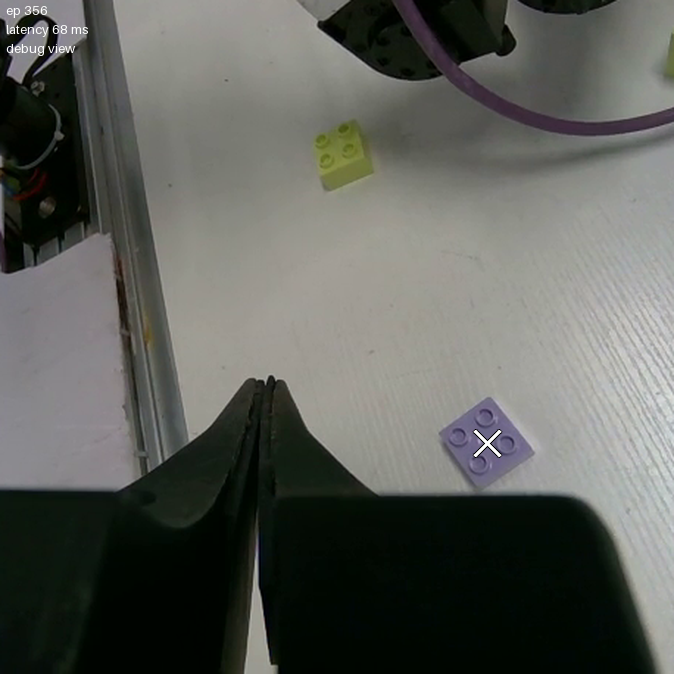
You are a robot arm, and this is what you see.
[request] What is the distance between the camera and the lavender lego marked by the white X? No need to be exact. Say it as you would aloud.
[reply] eleven inches
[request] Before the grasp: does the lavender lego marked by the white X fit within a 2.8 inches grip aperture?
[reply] yes
